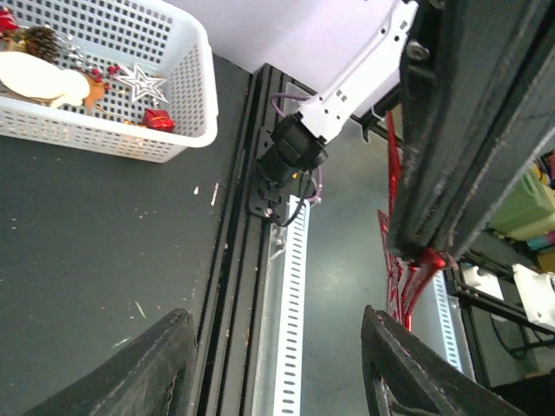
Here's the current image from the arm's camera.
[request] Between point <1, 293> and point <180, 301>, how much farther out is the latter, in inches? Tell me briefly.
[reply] Depth difference is 3.6 inches.
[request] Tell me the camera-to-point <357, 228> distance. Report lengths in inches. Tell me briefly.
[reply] I'd estimate 26.5 inches.
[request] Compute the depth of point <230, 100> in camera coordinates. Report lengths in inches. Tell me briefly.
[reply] 25.5 inches or so.
